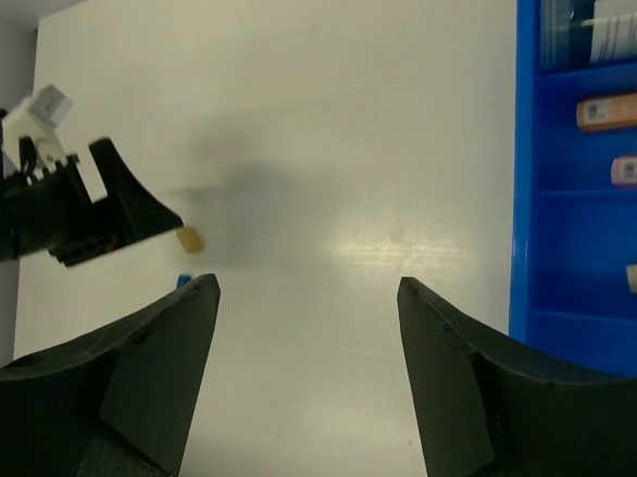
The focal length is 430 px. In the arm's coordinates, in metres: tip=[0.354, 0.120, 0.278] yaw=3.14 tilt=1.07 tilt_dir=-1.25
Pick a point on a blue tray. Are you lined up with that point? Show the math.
Blue tray: at (582, 228)
Spot straight below the gripper: (467, 281)
Error right in the image ≈ 0.089 m
Error up in the image ≈ 0.040 m
Image right, in the arm's axes = (cos(yaw), sin(yaw)) = (cos(3.14), sin(3.14)) = (-1.000, 0.002)
Image up, in the arm's axes = (-sin(yaw), cos(yaw)) = (-0.002, -1.000)
Move = error right * image right + error up * image up = 0.089 * (-1.000, 0.002) + 0.040 * (-0.002, -1.000) = (-0.089, -0.040) m
Target = tip + move = (0.354, 0.120) + (-0.089, -0.040) = (0.265, 0.080) m
Length of the move = sqrt((-0.089)^2 + (-0.040)^2) = 0.098 m
Lined up (within 0.02 m)? 0.098 >= 0.02, so no
